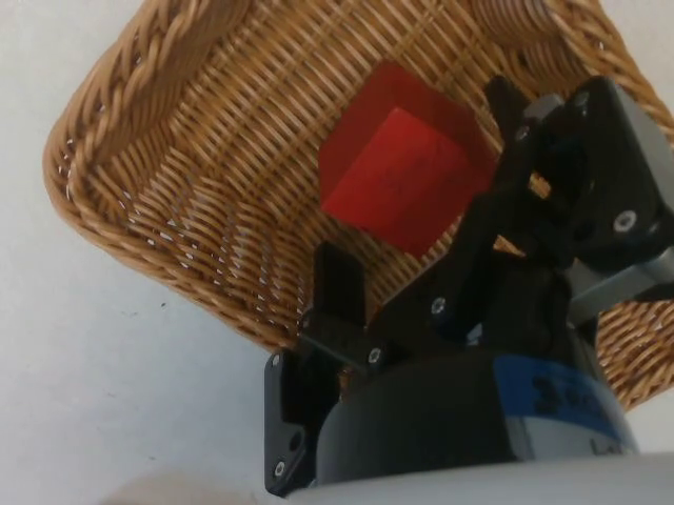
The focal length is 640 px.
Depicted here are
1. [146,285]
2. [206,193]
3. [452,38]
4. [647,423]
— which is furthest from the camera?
[647,423]

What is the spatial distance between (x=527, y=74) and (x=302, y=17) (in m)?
0.096

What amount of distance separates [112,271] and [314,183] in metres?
0.126

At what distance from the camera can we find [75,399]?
0.407 m

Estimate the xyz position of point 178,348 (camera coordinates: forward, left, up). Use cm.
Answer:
(38.4, 9.6, -5.1)

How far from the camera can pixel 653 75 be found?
291 mm

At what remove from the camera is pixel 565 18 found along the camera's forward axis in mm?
215

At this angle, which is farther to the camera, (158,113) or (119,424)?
(119,424)

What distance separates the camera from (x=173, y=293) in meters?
0.357

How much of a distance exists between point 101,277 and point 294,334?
4.79 inches

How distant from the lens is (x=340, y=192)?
24.3 centimetres

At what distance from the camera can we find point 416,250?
26.2 centimetres

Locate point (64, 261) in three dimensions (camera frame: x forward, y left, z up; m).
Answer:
(0.340, 0.144, 0.001)

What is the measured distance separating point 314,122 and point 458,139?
72 millimetres

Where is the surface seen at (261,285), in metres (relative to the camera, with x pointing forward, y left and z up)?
(0.293, 0.036, -0.010)

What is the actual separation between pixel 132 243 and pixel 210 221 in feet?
0.135

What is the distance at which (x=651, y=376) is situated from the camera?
0.331m

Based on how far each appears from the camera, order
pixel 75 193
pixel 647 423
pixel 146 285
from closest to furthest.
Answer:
pixel 75 193 → pixel 146 285 → pixel 647 423

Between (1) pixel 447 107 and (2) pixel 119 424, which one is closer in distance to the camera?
(1) pixel 447 107

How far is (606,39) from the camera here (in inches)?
8.62

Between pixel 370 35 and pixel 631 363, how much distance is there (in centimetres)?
21.5

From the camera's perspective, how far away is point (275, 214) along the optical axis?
310 millimetres

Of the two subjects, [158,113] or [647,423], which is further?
[647,423]
